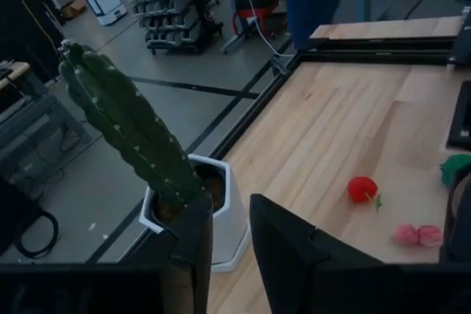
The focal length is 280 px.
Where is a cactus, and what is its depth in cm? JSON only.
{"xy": [129, 122], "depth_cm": 27.3}
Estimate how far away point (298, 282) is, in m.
0.07
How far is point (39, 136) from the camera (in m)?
2.67
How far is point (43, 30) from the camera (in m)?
3.27
